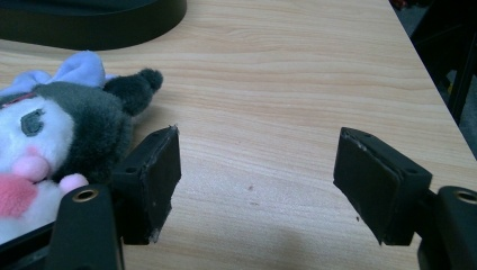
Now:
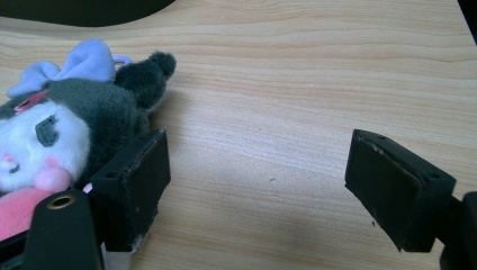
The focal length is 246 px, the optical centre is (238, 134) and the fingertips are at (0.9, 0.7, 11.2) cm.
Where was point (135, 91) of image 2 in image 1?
[122, 98]
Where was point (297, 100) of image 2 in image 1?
[275, 118]
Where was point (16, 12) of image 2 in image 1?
[15, 35]
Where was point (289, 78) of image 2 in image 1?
[268, 98]
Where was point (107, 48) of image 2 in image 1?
[99, 60]
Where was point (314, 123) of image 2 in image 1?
[291, 137]
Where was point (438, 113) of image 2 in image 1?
[403, 131]
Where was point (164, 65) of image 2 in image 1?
[152, 80]
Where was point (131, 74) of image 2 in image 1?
[119, 83]
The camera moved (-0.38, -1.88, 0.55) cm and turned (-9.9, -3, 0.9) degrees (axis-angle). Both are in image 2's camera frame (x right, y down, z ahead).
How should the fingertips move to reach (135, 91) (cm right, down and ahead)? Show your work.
In image 1: (122, 98)
Lens distortion: small
Without the rotation = (122, 98) rotated by (9.9, 3, -0.9) degrees = (132, 56)
Shift in y = 56 - 91 = -35 px
Pixels from centre = 56 - 134 = -78 px
Depth = (focal length * move down - pixels from centre * move ahead) / shift = (246 * (-1.88) - (-78) * 0.55) / (-35) = (-462.48 - (-42.9)) / (-35) = -419.58 / (-35) = 12.0 cm
Right of the camera = (x - centre x) * depth / focal length = (135 - 238) * 12.0 / 246 = -5.0 cm
Down from the camera = (y - centre y) * depth / focal length = (91 - 134) * 12.0 / 246 = -2.1 cm
Offset = (right, down, depth) - fingertips = (-5.0, -2.1, 12.0) - (0.9, 0.7, 11.2) = (-5.9, -2.8, 0.8) cm
Is that point where the fingertips would close? no
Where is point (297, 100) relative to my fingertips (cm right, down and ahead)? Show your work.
In image 1: (275, 118)
Lens distortion: small
Without the rotation = (275, 118) rotated by (9.9, 3, -0.9) degrees = (289, 73)
Shift in y = 73 - 100 = -27 px
Pixels from centre = 73 - 134 = -61 px
Depth = (focal length * move down - pixels from centre * move ahead) / shift = (246 * (-1.88) - (-61) * 0.55) / (-27) = (-462.48 - (-33.55)) / (-27) = -428.93 / (-27) = 15.9 cm
Right of the camera = (x - centre x) * depth / focal length = (297 - 238) * 15.9 / 246 = 3.8 cm
Down from the camera = (y - centre y) * depth / focal length = (100 - 134) * 15.9 / 246 = -2.2 cm
Offset = (right, down, depth) - fingertips = (3.8, -2.2, 15.9) - (0.9, 0.7, 11.2) = (2.9, -2.9, 4.7) cm
Is that point where the fingertips would close? no
